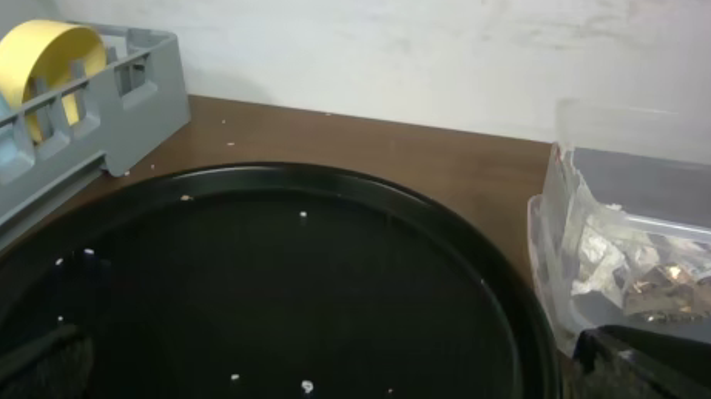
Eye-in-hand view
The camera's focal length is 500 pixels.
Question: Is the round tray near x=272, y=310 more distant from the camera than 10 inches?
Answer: yes

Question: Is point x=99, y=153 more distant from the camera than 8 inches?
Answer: yes

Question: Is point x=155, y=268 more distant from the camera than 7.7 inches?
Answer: yes

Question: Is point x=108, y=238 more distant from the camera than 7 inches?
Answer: yes

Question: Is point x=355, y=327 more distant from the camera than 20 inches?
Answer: no

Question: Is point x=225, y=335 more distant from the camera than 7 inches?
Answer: yes

